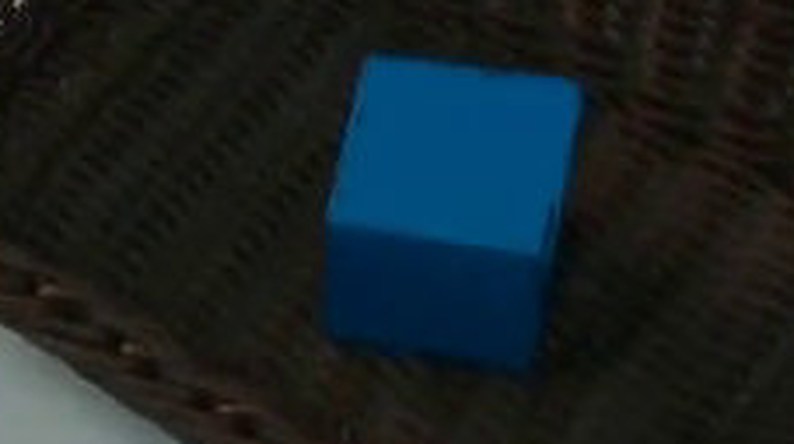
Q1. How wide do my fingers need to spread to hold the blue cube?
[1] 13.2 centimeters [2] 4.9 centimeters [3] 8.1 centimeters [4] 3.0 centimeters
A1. 2

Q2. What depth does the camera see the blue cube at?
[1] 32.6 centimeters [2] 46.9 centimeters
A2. 2

